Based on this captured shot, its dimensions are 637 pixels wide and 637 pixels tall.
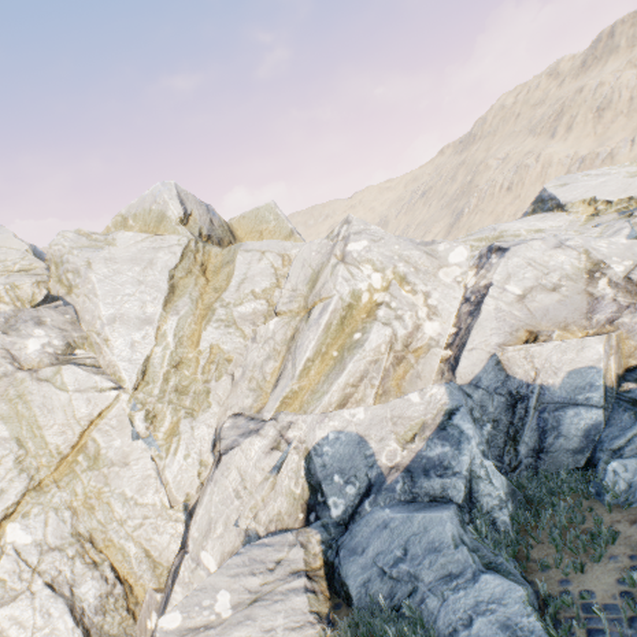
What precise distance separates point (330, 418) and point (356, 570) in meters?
4.01

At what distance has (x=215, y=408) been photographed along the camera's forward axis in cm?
1545

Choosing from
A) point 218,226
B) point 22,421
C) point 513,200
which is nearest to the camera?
point 22,421

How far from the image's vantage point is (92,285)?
1737 centimetres

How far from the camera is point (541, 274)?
42.9ft

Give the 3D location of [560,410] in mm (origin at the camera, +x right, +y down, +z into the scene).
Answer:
(5693, 2168, 10494)

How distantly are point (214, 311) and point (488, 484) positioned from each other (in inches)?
480

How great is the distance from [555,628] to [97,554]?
13.3m

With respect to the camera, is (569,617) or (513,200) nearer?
(569,617)

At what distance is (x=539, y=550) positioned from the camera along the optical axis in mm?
7644

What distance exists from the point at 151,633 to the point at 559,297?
50.1ft

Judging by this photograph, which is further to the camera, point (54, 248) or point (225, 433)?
point (54, 248)

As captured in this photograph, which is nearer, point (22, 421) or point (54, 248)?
point (22, 421)

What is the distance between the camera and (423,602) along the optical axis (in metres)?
7.05

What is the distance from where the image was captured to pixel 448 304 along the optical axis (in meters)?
12.8

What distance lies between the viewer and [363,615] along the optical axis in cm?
717

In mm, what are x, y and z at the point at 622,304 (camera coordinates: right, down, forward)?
(7933, -352, 11727)

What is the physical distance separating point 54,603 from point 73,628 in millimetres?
940

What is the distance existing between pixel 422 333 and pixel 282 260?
839 cm

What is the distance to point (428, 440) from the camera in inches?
390

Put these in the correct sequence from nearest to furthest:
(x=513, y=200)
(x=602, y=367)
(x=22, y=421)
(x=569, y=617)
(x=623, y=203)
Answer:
(x=569, y=617) < (x=602, y=367) < (x=22, y=421) < (x=623, y=203) < (x=513, y=200)

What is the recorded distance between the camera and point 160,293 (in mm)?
17551

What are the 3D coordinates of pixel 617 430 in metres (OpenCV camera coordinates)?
(6.32, 2.39, 9.49)
